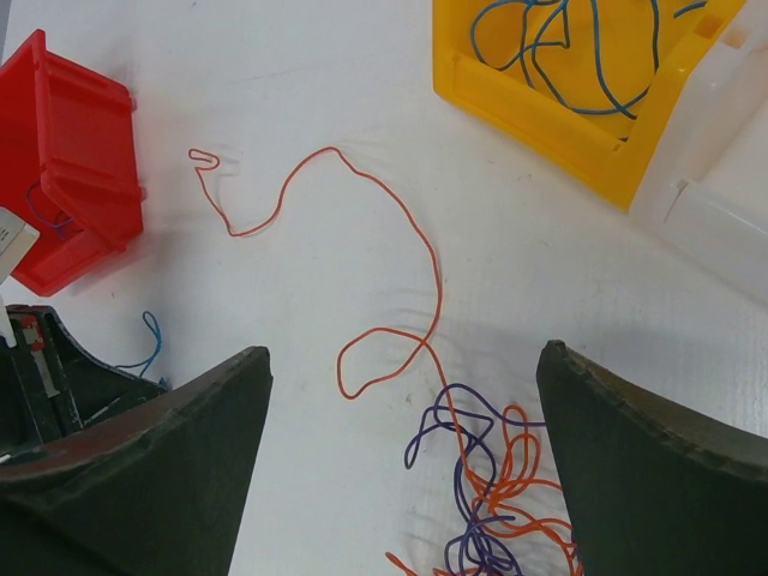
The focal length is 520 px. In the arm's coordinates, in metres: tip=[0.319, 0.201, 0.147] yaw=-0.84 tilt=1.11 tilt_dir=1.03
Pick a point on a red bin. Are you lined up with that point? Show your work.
Red bin: at (49, 111)
Going straight down, the gripper lands at: (537, 360)
Gap right in the picture: about -0.340 m
Gap up in the picture: about 0.188 m
Picture right, in the arm's axes = (cos(yaw), sin(yaw)) = (cos(-0.84), sin(-0.84)) = (0.667, -0.745)
Picture up, in the arm's axes = (-sin(yaw), cos(yaw)) = (0.745, 0.667)
Move = gap right * picture right + gap up * picture up = -0.340 * (0.667, -0.745) + 0.188 * (0.745, 0.667) = (-0.087, 0.379) m
Target = tip + move = (0.319, 0.201) + (-0.087, 0.379) = (0.232, 0.580) m
Distance to move = sqrt((-0.087)^2 + 0.379^2) = 0.389 m
Lined up (within 0.02 m)? 0.389 >= 0.02, so no
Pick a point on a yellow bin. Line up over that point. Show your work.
Yellow bin: at (600, 147)
Going straight down, the gripper lands at: (537, 360)
Gap right in the picture: about 0.043 m
Gap up in the picture: about 0.086 m
Picture right, in the arm's axes = (cos(yaw), sin(yaw)) = (cos(-0.84), sin(-0.84)) = (0.667, -0.745)
Picture up, in the arm's axes = (-sin(yaw), cos(yaw)) = (0.745, 0.667)
Move = gap right * picture right + gap up * picture up = 0.043 * (0.667, -0.745) + 0.086 * (0.745, 0.667) = (0.093, 0.025) m
Target = tip + move = (0.319, 0.201) + (0.093, 0.025) = (0.412, 0.226) m
Distance to move = sqrt(0.093^2 + 0.025^2) = 0.096 m
Lined up before the move (within 0.02 m)? 0.096 >= 0.02, so no
